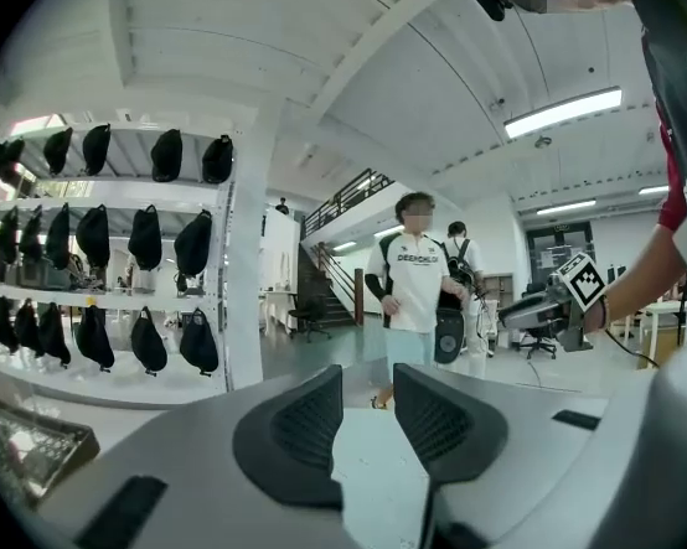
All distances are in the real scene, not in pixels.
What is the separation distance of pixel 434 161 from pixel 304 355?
10.438 feet

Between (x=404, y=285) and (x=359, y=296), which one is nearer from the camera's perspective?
(x=404, y=285)

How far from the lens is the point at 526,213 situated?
312.5 cm

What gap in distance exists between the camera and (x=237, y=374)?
1128 mm

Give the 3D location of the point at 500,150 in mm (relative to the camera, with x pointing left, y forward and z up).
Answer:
(-1958, 1654, 1622)

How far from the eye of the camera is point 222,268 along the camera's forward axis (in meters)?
1.17

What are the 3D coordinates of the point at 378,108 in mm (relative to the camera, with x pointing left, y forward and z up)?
(-315, 1507, 1686)

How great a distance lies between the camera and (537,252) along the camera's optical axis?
11.452ft

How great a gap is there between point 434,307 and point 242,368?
1349mm

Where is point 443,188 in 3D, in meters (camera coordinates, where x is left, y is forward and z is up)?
(-1.671, 2.761, 1.478)

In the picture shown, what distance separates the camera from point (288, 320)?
319.2 centimetres

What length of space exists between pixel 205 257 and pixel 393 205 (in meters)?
3.32

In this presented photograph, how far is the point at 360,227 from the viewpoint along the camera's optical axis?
468.5 centimetres

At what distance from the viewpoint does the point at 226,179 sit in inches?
30.69

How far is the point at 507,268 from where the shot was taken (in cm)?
255.9

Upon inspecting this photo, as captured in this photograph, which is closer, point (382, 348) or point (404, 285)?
point (404, 285)

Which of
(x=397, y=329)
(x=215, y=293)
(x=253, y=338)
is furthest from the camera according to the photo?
(x=253, y=338)

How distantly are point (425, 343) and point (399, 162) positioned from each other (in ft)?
7.56

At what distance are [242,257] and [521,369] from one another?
126.94 inches

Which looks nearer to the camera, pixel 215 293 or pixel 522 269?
pixel 215 293

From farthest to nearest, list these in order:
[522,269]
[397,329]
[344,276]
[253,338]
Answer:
[344,276] > [522,269] > [253,338] > [397,329]

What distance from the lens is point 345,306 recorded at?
14.841 feet

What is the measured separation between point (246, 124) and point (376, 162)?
1.47 metres
